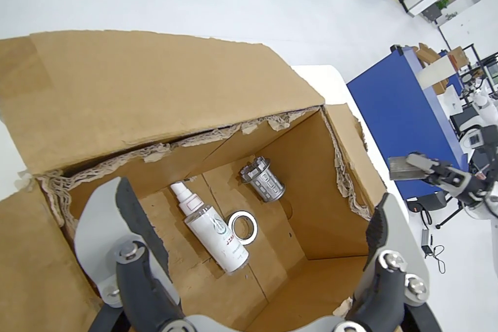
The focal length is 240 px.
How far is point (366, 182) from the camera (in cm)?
33.0
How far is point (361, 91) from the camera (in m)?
1.056
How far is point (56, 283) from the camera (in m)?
0.103
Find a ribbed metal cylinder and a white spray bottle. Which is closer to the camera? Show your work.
Ribbed metal cylinder: pixel (263, 183), depth ≈ 36.4 cm
White spray bottle: pixel (210, 228), depth ≈ 29.0 cm
Compare the depths: 29.0 < 36.4
Answer: white spray bottle
